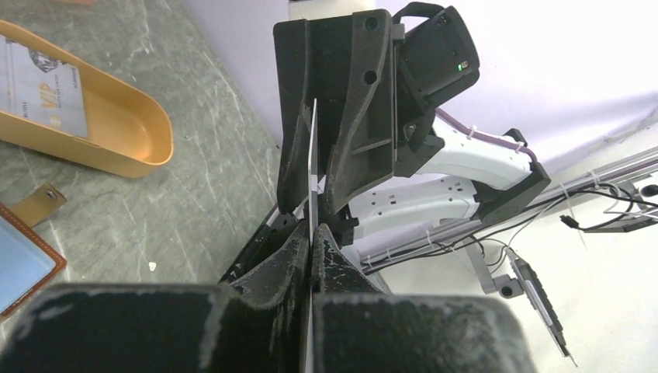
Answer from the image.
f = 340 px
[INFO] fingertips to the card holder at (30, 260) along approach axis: 3.6 cm
